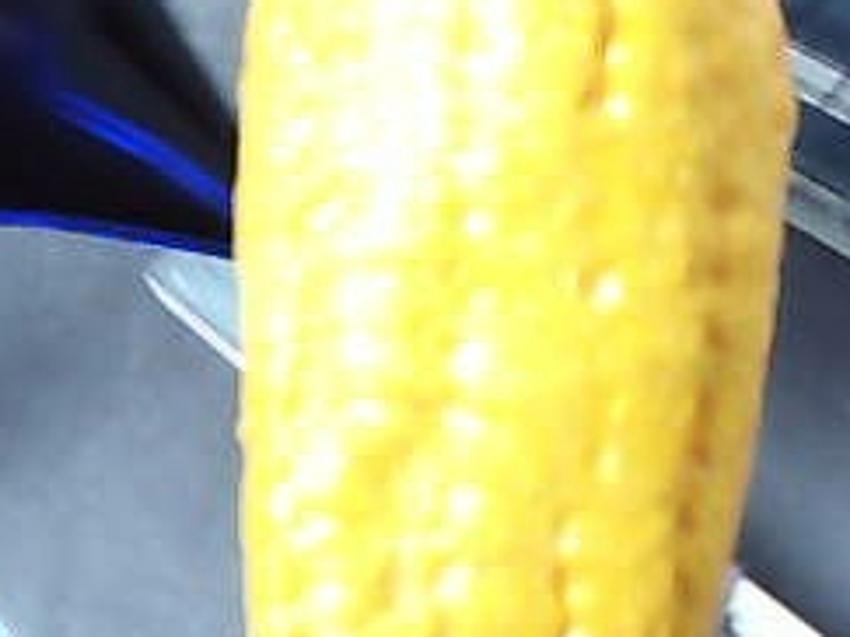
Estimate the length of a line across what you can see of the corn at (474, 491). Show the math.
True size ≈ 3.3 cm
Opposite edges: (246, 491), (743, 491)
Size in the image = 743 − 246 = 497 px
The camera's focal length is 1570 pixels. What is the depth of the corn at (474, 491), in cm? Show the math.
Distance = focal length × true size / size in the image = 1570 × 3.3 / 497 = 10.4 cm
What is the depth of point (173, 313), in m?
0.520
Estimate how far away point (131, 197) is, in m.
0.287
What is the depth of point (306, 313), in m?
0.101
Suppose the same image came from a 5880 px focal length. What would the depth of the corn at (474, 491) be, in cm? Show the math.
Distance = focal length × true size / size in the image = 5880 × 3.3 / 497 = 39.0 cm
